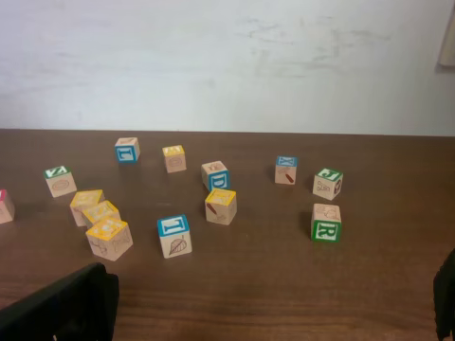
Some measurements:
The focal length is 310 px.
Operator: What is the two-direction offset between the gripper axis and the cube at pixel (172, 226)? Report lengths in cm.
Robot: 9.3 left, then 11.8 down
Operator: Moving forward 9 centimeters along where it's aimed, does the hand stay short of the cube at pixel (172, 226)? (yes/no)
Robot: Yes.
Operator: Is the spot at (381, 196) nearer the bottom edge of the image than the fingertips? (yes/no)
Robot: No.
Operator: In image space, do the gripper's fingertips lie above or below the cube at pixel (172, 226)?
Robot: Below.
